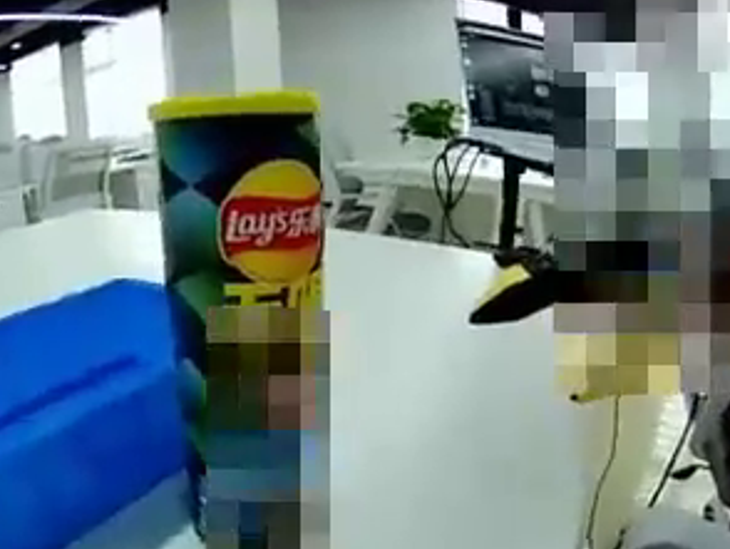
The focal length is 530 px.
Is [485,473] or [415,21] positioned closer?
[485,473]

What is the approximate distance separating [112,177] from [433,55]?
10.157 ft

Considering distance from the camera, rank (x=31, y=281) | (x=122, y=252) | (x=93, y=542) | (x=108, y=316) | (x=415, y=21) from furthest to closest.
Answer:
(x=415, y=21) > (x=122, y=252) > (x=31, y=281) > (x=108, y=316) > (x=93, y=542)

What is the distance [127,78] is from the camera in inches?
205.99

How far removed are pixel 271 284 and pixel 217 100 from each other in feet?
0.225

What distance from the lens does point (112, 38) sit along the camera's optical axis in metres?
5.189

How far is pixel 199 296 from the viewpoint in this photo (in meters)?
0.186

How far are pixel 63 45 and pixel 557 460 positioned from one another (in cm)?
679.4

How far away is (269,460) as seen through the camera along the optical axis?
211mm

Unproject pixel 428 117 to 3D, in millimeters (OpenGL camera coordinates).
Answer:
(392, 882, -2885)

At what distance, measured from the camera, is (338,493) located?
28.1 centimetres

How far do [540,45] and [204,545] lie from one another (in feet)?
3.626

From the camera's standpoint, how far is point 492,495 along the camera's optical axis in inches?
11.25

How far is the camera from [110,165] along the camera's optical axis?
8.660 feet

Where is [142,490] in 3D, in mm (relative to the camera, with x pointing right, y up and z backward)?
(-119, -119, -252)

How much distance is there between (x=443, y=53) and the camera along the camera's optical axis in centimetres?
448.2

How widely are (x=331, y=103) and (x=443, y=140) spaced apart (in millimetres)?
2429

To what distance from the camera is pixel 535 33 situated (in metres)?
1.005

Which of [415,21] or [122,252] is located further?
[415,21]

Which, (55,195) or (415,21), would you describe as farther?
(415,21)

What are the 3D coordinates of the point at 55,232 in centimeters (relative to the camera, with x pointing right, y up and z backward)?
(-65.4, 10.9, -98.5)

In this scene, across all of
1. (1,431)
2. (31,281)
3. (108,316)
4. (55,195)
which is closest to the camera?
(1,431)

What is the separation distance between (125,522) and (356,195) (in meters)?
2.510
